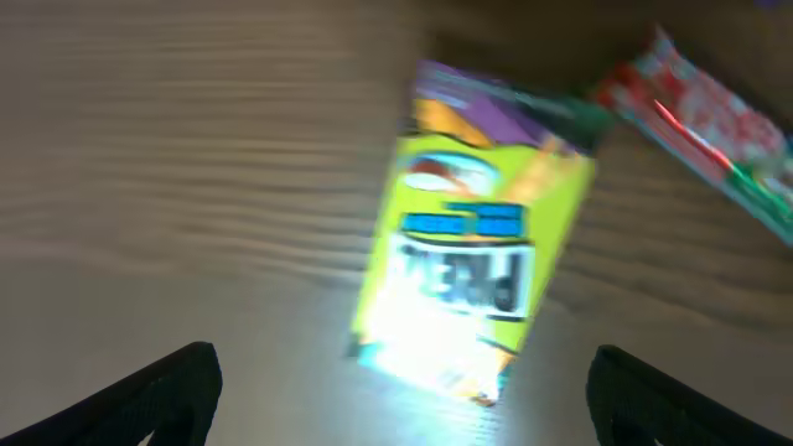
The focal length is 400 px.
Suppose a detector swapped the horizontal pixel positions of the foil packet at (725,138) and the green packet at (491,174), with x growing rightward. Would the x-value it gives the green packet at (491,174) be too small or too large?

too large

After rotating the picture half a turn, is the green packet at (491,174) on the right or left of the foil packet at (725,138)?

right

